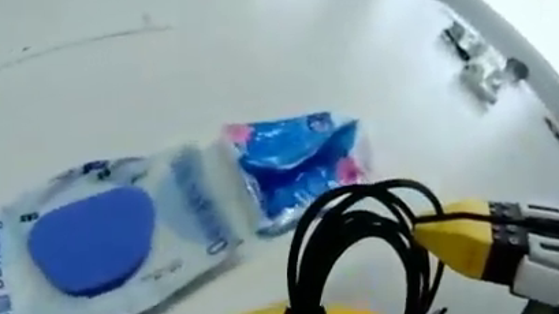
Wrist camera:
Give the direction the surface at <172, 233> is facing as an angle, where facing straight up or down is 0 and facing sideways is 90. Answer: Around 10°
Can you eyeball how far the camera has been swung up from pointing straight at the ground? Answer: Around 41°
